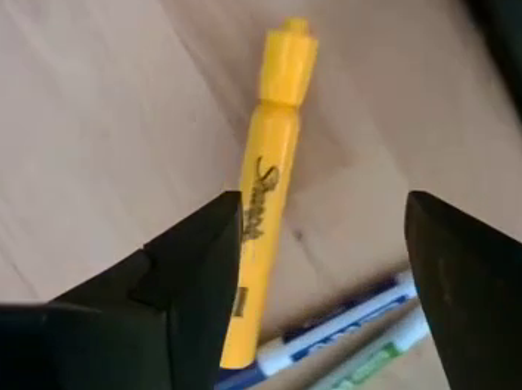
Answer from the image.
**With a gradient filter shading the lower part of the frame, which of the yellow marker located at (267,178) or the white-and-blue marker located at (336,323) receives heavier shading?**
The white-and-blue marker.

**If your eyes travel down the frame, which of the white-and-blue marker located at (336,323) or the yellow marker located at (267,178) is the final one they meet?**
The white-and-blue marker.

